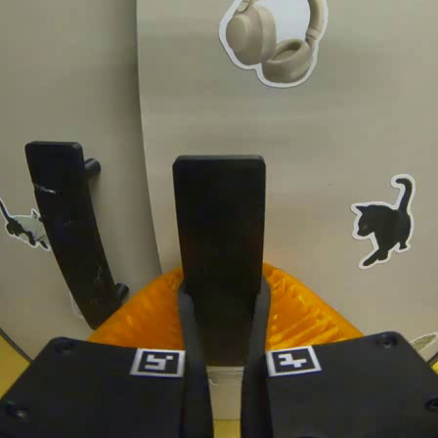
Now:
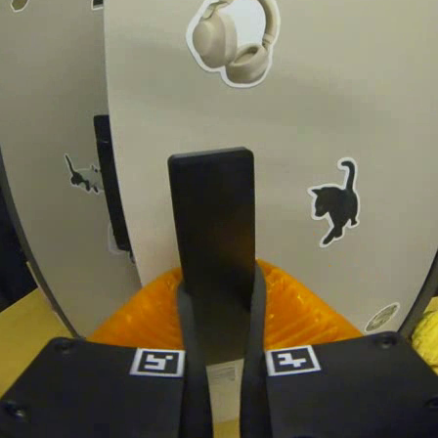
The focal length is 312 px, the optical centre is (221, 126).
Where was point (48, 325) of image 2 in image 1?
[14, 354]
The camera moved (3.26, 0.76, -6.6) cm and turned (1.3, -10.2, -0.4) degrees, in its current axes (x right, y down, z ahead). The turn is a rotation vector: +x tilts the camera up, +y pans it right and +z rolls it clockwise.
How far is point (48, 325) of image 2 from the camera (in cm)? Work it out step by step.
Match in image 1: (14, 354)
Lens distortion: too large to triangulate
Depth ≈ 37.0 cm
